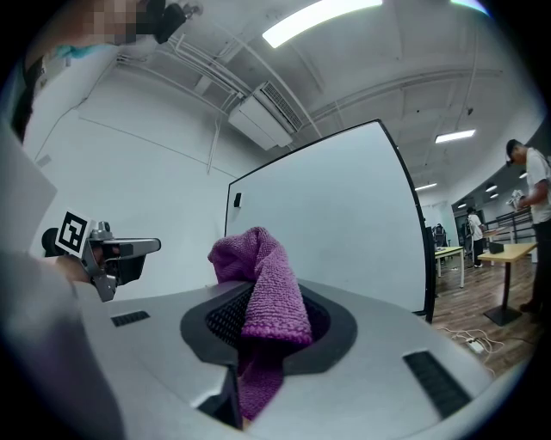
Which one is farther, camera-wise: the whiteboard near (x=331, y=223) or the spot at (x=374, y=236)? whiteboard near (x=331, y=223)
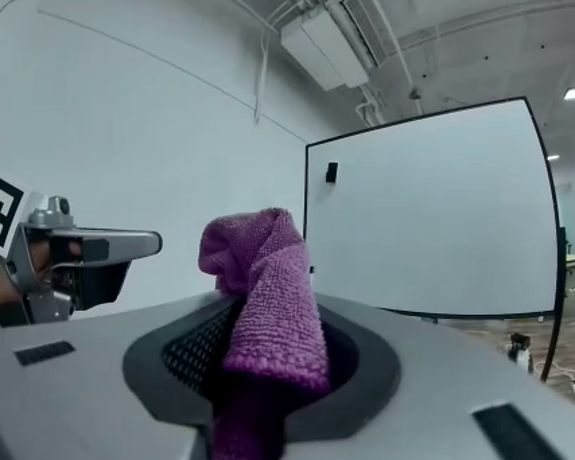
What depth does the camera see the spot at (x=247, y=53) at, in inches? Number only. 52.8
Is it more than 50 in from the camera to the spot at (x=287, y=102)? yes
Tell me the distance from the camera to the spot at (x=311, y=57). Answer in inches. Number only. 60.1
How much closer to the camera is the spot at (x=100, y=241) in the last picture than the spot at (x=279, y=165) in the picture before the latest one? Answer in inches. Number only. 26.3
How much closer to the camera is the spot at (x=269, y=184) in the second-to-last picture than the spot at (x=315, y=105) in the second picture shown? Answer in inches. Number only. 54.4
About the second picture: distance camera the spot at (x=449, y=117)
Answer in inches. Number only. 27.9
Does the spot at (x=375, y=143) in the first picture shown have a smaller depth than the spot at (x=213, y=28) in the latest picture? yes
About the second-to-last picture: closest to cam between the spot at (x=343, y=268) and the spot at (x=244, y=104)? spot at (x=343, y=268)
